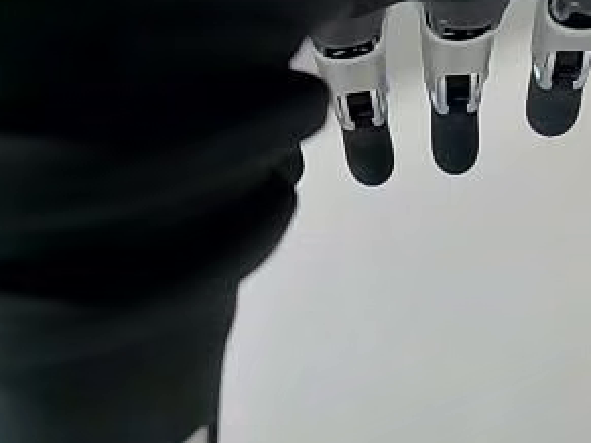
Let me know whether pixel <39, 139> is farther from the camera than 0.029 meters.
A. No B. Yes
B

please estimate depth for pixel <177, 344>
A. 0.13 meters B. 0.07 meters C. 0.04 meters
B

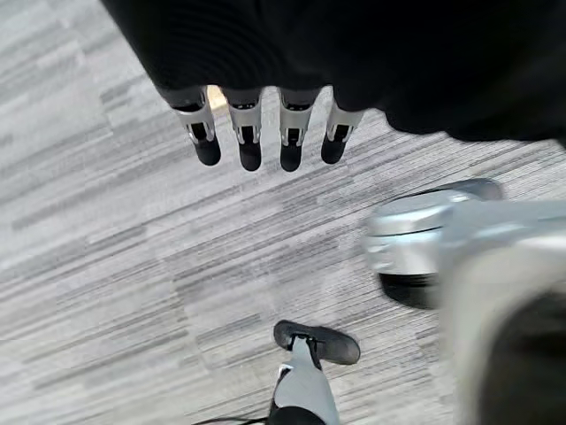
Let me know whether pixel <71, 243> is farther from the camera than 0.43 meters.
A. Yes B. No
A

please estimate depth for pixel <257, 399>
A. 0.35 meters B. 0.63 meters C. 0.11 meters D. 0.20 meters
B

